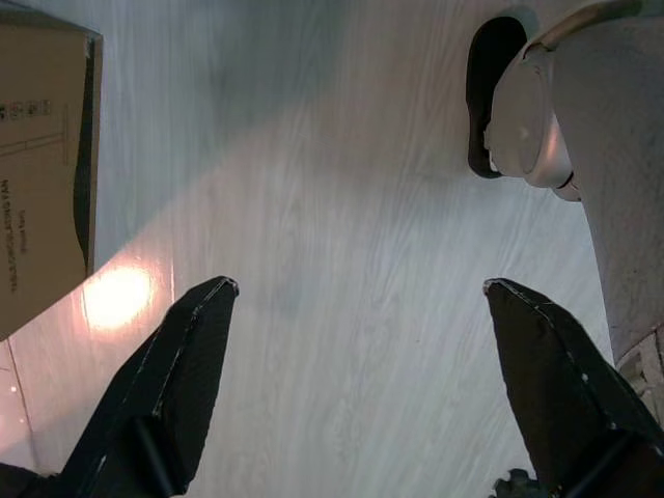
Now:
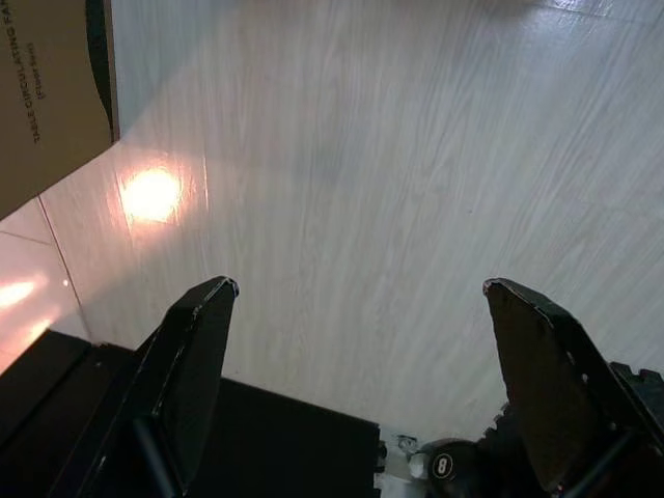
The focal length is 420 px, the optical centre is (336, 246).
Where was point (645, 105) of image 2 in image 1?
[554, 254]
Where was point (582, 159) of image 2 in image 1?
hidden
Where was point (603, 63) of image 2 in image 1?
[514, 222]
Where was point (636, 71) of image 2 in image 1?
[541, 228]
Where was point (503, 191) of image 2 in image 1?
[446, 323]
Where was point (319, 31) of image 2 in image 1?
[277, 193]
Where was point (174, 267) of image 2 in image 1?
hidden
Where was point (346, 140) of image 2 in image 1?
[303, 279]
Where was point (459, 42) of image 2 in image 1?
[395, 204]
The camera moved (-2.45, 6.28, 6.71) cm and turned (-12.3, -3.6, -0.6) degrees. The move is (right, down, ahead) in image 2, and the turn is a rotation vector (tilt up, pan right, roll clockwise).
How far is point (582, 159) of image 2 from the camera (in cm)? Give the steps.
Same point in image 1: hidden, so can't triangulate
Depth ~ 57.6 cm
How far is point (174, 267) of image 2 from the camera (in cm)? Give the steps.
Same point in image 1: hidden, so can't triangulate
Depth ~ 85.1 cm
